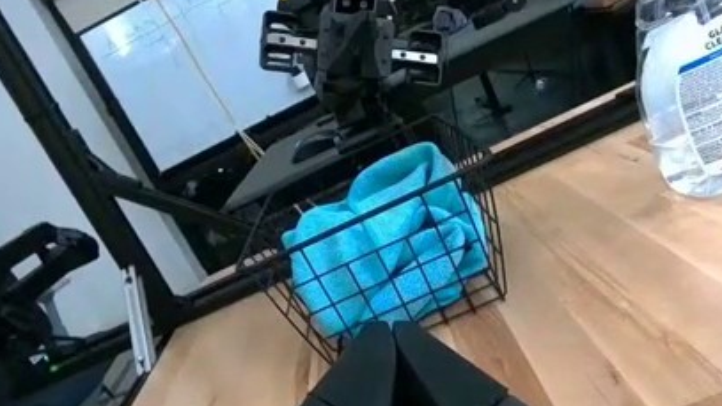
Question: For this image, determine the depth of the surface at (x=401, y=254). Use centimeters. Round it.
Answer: 51 cm

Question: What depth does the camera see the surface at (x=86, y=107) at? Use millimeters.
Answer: 3222 mm

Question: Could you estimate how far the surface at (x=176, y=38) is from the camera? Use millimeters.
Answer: 3533 mm

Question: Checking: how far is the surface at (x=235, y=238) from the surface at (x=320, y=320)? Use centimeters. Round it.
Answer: 32 cm

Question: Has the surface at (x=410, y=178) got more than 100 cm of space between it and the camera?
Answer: No

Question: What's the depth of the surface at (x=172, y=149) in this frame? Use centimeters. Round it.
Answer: 372 cm

